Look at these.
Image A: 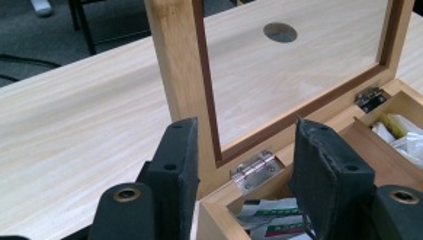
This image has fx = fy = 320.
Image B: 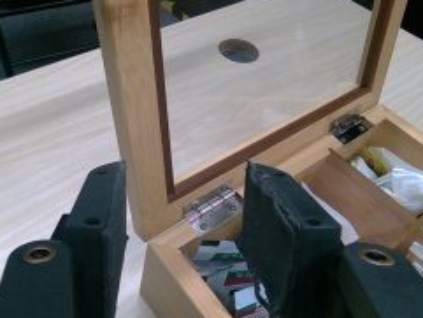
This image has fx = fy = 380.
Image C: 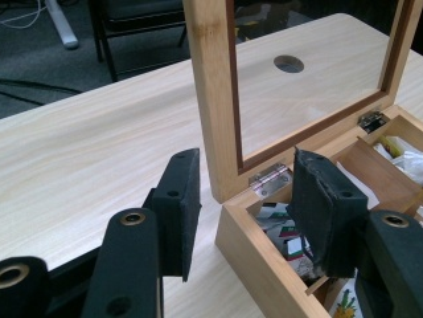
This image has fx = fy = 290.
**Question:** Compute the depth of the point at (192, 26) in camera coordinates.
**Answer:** 14.4 cm

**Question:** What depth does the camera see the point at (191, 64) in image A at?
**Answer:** 15.7 cm

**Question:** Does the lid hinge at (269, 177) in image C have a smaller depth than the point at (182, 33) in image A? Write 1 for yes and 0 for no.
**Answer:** 0

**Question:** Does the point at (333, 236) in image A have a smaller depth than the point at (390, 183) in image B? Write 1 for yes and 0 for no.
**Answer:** 1

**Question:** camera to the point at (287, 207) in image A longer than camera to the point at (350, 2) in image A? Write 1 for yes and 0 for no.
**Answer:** 0

